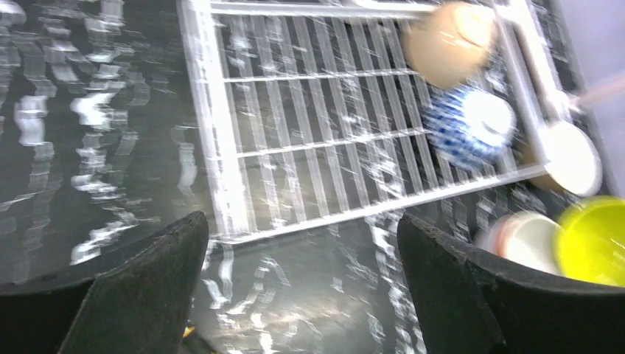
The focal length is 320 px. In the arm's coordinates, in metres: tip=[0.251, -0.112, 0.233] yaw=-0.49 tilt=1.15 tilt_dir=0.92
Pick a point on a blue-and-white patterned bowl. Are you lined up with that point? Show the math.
Blue-and-white patterned bowl: pixel (469, 122)
Spot straight below the gripper: (239, 242)
Offset right in the image ≈ 0.255 m
Offset up in the image ≈ 0.142 m
Image right, in the arm's axes = (cos(yaw), sin(yaw)) = (cos(-0.49), sin(-0.49)) = (0.882, -0.471)
Image up, in the arm's axes = (-sin(yaw), cos(yaw)) = (0.471, 0.882)
Move = offset right · image right + offset up · image up = 0.255 · (0.882, -0.471) + 0.142 · (0.471, 0.882) = (0.292, 0.005) m
Target = tip + move = (0.251, -0.112) + (0.292, 0.005) = (0.543, -0.107) m
Length of the move = √(0.292² + 0.005²) = 0.292 m
Lined up (within 0.02 m)? 0.292 ≥ 0.02, so no
